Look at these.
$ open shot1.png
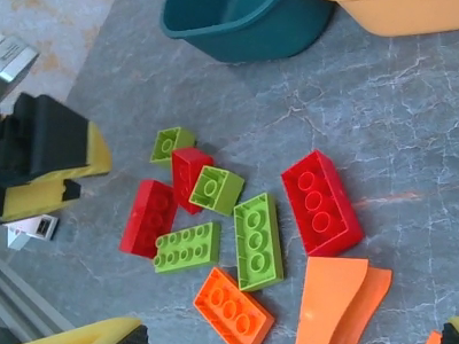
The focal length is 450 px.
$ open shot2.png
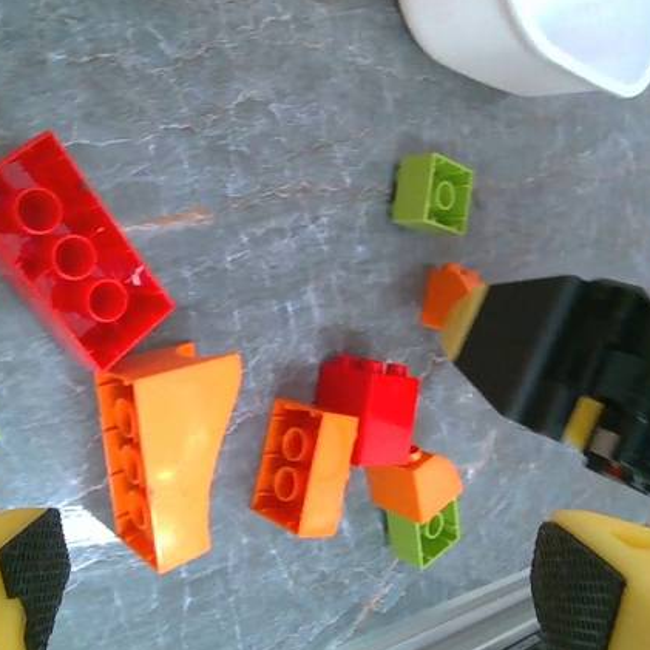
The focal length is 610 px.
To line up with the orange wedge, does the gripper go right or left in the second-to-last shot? right
